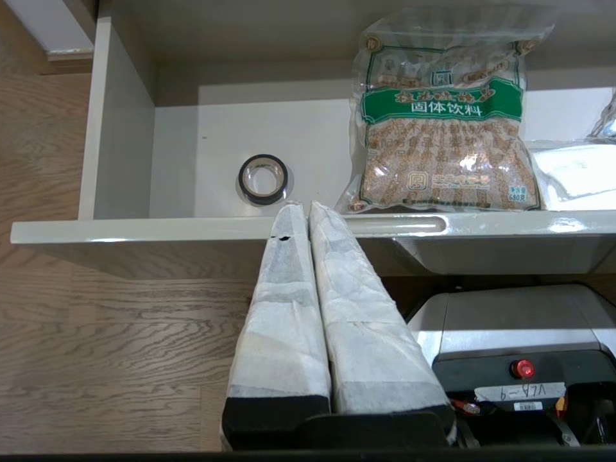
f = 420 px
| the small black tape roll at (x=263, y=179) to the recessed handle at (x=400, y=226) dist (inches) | 10.2 |
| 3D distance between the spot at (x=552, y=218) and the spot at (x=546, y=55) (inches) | 14.8 |
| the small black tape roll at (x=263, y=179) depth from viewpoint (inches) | 21.4 |
